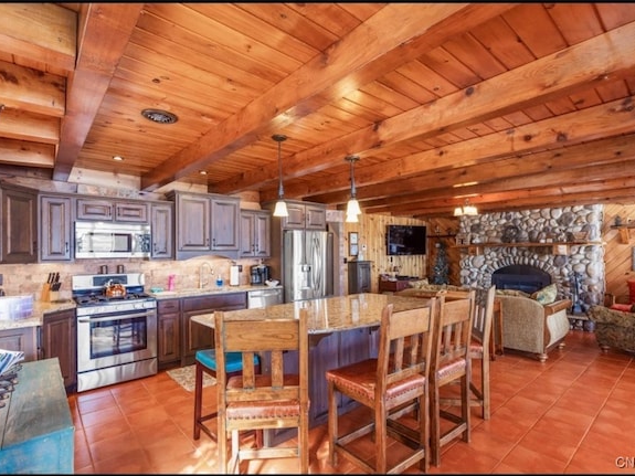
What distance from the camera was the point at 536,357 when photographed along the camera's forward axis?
4.43m

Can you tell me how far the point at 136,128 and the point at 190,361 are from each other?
2814 millimetres

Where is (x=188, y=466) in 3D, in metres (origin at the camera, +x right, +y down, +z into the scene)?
(-0.22, 0.39, 0.59)

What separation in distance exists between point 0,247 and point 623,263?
9.37m

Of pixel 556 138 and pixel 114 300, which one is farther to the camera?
pixel 114 300

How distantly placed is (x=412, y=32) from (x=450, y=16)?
152mm

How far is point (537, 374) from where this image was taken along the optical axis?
12.8 feet

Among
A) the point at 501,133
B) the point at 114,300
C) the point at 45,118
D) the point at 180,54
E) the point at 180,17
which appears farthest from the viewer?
the point at 114,300

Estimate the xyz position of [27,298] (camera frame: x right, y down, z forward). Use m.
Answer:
(-2.53, 0.53, 2.98)

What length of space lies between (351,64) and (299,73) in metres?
0.40

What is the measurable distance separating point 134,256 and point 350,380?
3.23 meters

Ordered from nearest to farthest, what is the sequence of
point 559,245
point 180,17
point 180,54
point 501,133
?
point 180,17
point 180,54
point 501,133
point 559,245

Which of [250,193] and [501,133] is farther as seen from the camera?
[250,193]

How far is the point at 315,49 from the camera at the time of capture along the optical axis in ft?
5.59

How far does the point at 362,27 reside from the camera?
152 cm

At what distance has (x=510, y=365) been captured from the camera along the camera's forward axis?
4233mm

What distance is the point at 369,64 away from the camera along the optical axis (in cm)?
152

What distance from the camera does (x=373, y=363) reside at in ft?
7.58

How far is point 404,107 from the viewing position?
248cm

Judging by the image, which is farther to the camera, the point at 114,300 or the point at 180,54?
the point at 114,300

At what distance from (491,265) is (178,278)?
22.1ft

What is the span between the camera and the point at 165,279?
4.66 meters

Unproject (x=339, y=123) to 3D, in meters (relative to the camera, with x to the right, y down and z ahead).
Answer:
(0.17, -0.91, 2.78)
